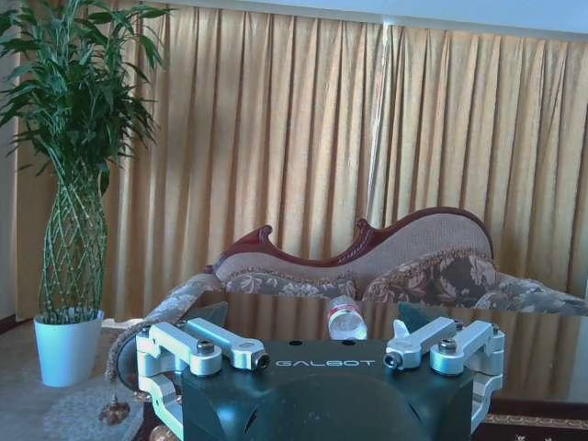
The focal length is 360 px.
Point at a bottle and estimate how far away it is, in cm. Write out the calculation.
Pixel: (345, 321)
Opposite edges: (328, 317), (362, 317)
Size in pixels = 362 - 328 = 34 px
Physical size ≈ 6.2 cm
Distance = focal length · physical size / size in pixels = 360 · 6.2 / 34 = 65.6 cm
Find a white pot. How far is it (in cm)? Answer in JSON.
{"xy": [66, 346], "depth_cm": 187.5}
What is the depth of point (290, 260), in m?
2.114
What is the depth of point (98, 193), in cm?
211.3
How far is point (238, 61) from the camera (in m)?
2.558
